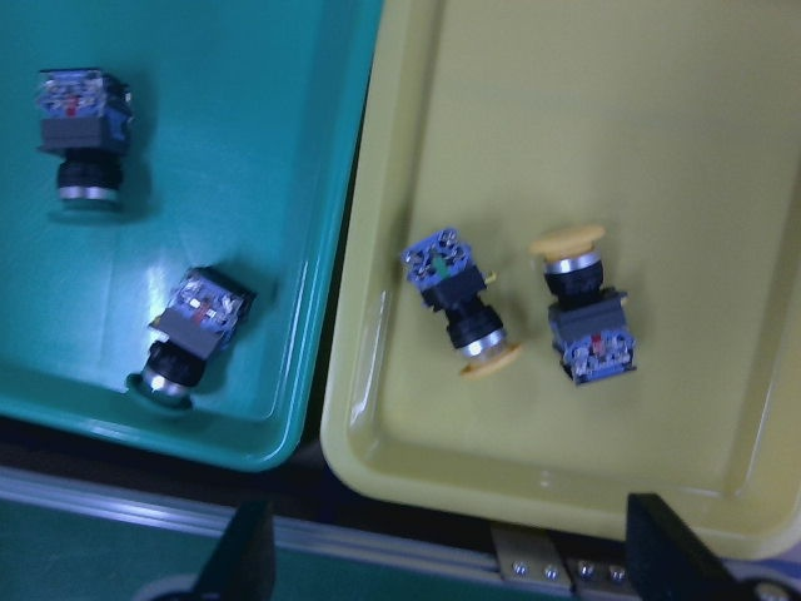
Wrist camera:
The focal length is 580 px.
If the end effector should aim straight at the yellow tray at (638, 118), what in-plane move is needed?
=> The gripper is lined up with the yellow tray at (638, 118) once it moves 11.0 cm to the right and 13.6 cm up.
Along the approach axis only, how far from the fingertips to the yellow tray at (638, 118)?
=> The approach-axis offset between the TCP and the yellow tray at (638, 118) is 15.8 cm.
